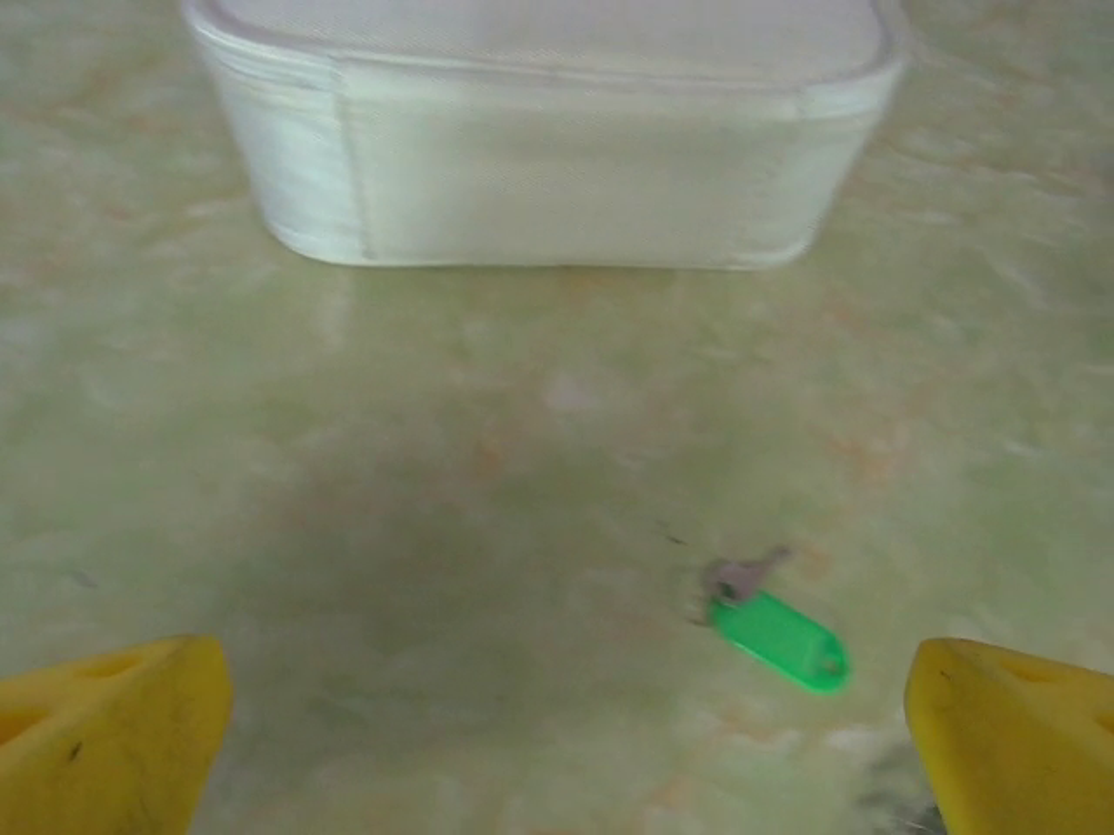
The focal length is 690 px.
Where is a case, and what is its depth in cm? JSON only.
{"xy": [542, 141], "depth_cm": 23.7}
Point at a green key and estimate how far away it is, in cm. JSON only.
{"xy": [778, 635], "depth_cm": 22.5}
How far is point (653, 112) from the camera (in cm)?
23.0
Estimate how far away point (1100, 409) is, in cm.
29.0
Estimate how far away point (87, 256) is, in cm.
27.4
